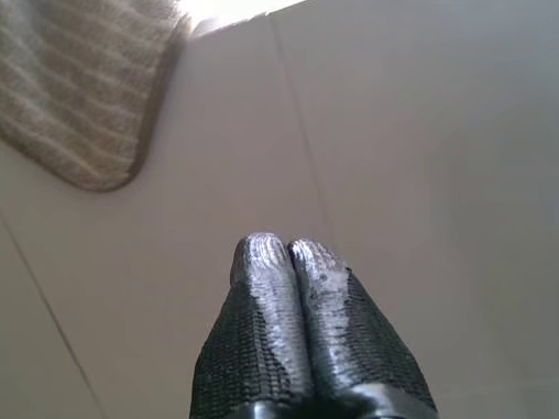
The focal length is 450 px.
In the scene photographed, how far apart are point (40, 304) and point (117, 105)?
0.570ft

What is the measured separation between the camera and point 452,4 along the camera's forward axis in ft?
0.741

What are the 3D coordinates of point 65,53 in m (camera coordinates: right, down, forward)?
(-0.124, -0.090, 0.251)

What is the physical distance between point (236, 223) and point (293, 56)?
107mm

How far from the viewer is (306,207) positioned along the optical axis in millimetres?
275

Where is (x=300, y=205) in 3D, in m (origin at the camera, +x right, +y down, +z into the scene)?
(0.013, -0.003, 0.275)

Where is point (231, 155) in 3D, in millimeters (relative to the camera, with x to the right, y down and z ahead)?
(-29, -32, 268)

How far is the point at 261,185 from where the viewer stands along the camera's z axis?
0.272 m

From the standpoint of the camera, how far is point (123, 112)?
0.254 m

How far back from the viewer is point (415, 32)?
232 millimetres

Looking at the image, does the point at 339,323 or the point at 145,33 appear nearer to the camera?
the point at 339,323

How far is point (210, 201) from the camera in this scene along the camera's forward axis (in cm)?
28.0

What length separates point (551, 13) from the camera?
22.2cm

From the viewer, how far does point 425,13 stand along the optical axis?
22.9 centimetres

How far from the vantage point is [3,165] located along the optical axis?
285 mm

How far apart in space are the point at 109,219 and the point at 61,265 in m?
0.057

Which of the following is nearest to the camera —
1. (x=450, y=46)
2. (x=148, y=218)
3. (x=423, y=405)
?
(x=423, y=405)

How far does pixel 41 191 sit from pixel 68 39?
102mm

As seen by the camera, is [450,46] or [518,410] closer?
[450,46]

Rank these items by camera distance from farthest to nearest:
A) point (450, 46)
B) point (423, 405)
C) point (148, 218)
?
point (148, 218), point (450, 46), point (423, 405)

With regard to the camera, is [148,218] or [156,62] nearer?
[156,62]

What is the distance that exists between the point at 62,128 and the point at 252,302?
0.238 meters

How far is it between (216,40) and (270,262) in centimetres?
19.9
